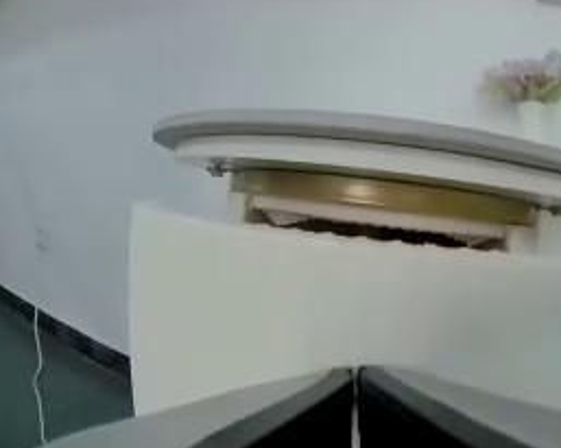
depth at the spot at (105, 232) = 1159 mm
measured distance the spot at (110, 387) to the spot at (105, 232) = 524 mm
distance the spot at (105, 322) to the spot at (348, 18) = 1277 mm
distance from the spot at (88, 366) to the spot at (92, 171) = 706 mm
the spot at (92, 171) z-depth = 1193 mm
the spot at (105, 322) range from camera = 1174 mm
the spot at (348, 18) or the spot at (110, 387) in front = The spot at (348, 18)
